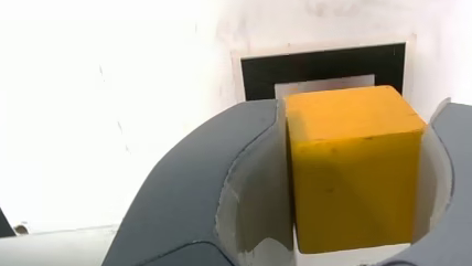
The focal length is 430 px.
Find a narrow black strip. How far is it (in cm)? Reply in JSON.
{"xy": [383, 61], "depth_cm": 25.9}
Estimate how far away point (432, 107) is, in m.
0.278
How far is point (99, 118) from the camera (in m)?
0.258
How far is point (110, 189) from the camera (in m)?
0.284
